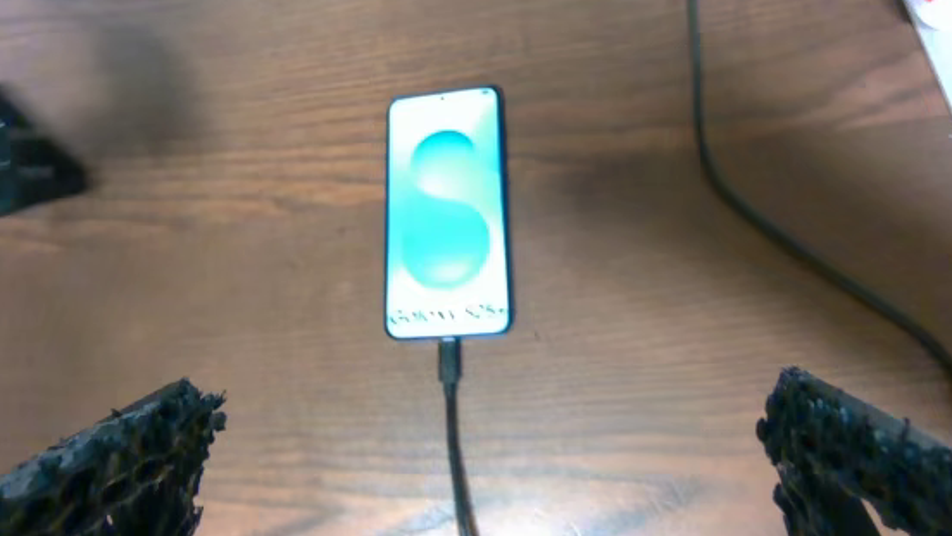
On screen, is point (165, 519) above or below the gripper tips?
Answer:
In the image, point (165, 519) is below the gripper tips.
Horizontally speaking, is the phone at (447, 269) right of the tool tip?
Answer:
No
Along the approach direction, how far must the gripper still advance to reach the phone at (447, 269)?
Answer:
Estimated 21.7 cm.
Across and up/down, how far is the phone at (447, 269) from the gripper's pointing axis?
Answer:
It's 1.7 cm left and 8.6 cm down.
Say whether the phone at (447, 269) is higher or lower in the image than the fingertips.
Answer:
In the image, the phone at (447, 269) appears higher than the fingertips.
